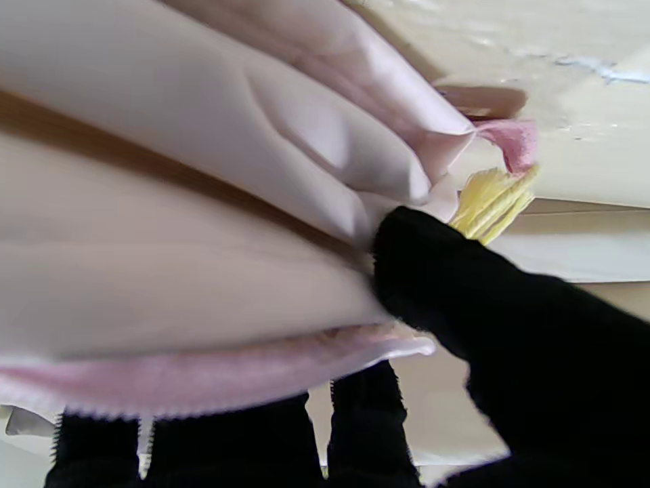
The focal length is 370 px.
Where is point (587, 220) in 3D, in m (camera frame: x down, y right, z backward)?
(-0.027, 0.295, -0.442)

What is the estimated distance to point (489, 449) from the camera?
0.446 m

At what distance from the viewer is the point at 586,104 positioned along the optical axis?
5.53 inches

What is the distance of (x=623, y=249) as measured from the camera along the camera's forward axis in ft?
1.455

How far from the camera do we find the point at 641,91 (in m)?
0.125

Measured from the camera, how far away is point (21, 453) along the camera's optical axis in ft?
1.433

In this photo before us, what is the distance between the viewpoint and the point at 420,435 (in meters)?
0.441

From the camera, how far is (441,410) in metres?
0.442

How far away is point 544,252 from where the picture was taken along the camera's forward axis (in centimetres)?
43.9

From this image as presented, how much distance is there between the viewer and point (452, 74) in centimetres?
11.7

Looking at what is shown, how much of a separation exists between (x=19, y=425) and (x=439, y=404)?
511 millimetres

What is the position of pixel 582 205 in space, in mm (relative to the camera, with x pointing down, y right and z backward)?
(-43, 290, -443)

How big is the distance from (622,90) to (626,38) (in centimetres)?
3.8

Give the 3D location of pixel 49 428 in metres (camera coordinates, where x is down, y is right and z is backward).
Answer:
(0.226, -0.338, -0.423)
